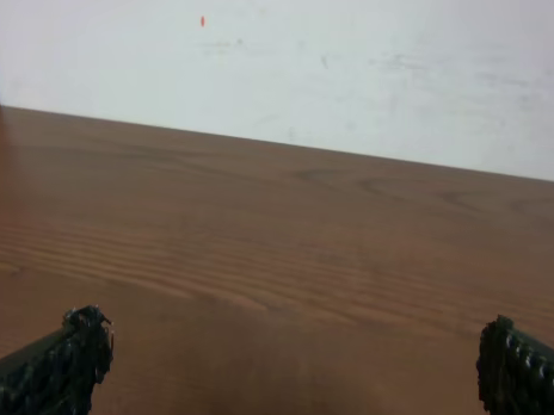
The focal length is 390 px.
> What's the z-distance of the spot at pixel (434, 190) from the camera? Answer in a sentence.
In this image, the depth of the spot at pixel (434, 190) is roughly 52.6 centimeters.
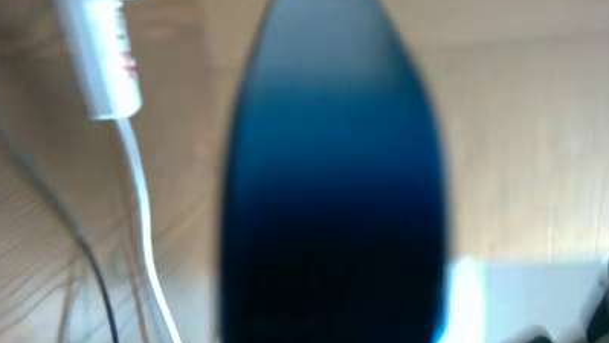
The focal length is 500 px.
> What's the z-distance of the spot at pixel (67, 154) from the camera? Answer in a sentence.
In this image, the depth of the spot at pixel (67, 154) is roughly 41.7 centimeters.
